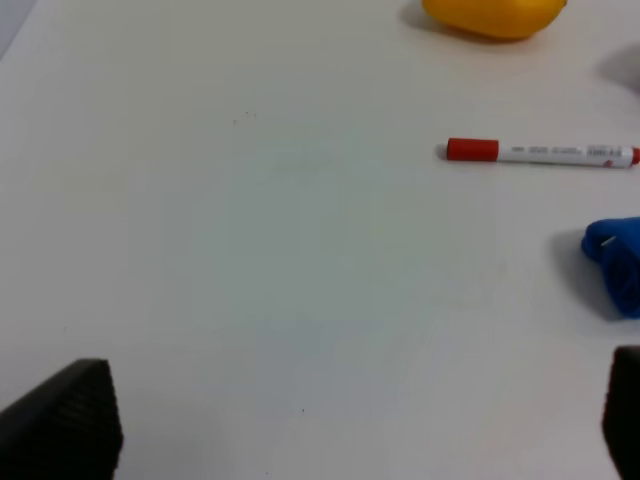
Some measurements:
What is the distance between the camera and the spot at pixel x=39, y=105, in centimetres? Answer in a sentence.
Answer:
Measured from the camera, the spot at pixel x=39, y=105 is 49 cm away.
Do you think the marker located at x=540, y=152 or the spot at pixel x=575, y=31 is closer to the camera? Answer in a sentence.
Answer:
Measured from the camera, the closer of the marker located at x=540, y=152 and the spot at pixel x=575, y=31 is the marker located at x=540, y=152.
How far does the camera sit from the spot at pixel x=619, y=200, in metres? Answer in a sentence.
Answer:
From the lens, the spot at pixel x=619, y=200 is about 0.44 m away.
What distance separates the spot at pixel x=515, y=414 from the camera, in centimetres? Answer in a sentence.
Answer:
The spot at pixel x=515, y=414 lies at roughly 34 cm from the camera.
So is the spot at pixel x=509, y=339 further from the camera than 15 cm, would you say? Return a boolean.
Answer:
true
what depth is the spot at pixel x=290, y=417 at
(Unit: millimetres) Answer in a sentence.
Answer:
Along the camera's viewing axis, the spot at pixel x=290, y=417 is 333 mm out.
